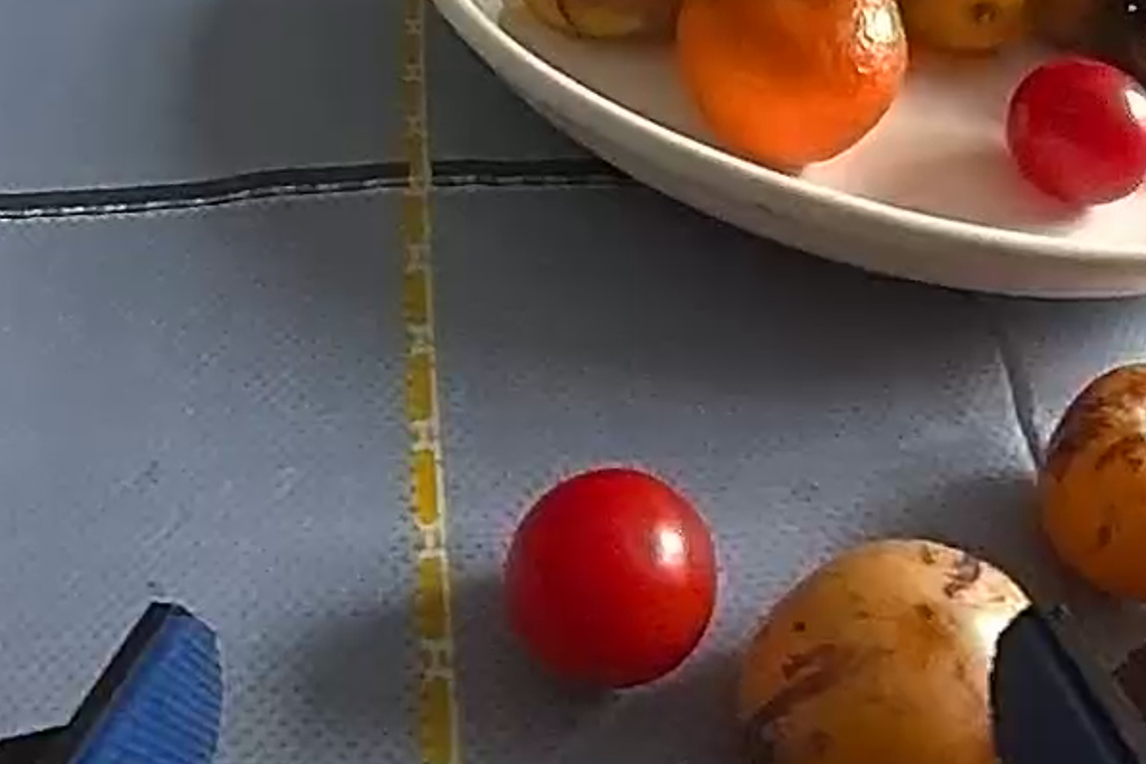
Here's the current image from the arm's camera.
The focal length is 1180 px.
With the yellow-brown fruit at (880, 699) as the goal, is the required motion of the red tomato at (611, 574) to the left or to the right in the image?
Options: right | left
right
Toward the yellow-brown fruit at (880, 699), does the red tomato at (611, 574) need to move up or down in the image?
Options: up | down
down
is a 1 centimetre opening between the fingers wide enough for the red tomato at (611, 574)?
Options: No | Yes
No
